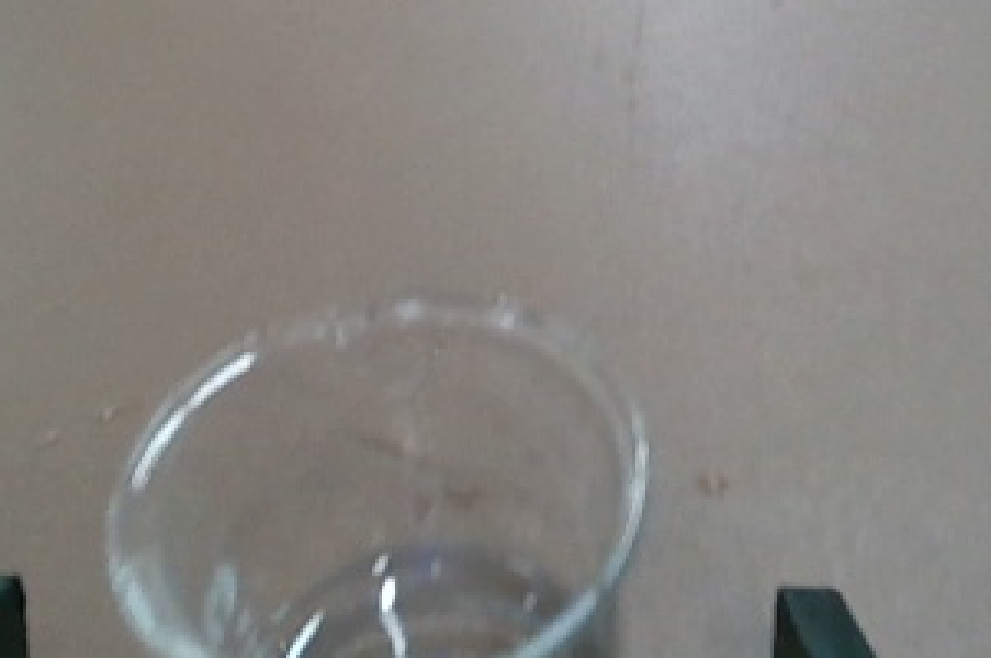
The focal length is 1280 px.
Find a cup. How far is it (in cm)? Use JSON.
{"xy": [386, 653], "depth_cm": 16.6}
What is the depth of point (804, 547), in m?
0.17
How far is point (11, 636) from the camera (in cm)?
14.4
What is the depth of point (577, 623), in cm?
16.1
